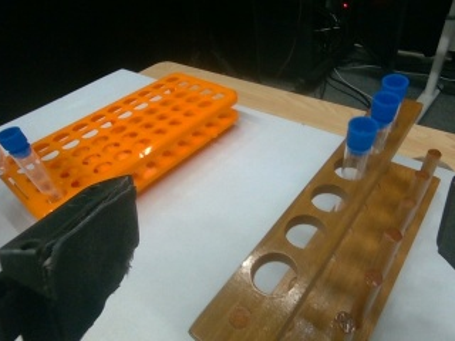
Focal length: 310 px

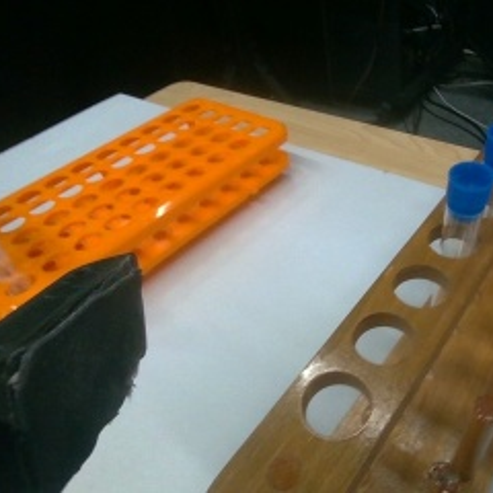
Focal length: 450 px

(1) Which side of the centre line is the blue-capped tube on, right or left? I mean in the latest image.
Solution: Right
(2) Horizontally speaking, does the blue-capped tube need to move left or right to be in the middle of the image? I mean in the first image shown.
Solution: Left
